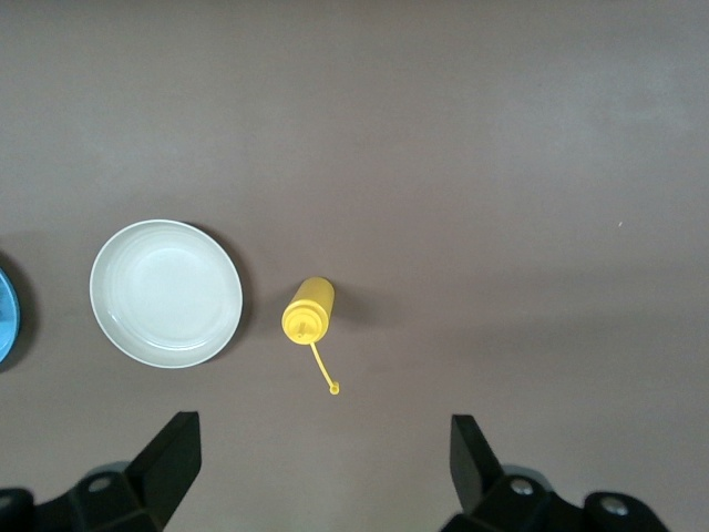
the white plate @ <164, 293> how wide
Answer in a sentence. I'd put it at 19.6 cm.
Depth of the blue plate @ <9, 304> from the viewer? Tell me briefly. Estimated at 56.9 cm.
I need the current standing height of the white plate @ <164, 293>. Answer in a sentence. I'd say 2.0 cm.
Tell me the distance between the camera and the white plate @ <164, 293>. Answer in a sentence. It's roughly 57.3 cm from the lens.
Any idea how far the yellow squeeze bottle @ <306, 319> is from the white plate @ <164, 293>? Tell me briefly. Somewhere around 25.3 cm.
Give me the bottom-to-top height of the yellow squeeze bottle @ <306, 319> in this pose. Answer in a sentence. Its top is 15.2 cm up.
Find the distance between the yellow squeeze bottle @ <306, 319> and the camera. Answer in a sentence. I'd estimate 42.9 cm.
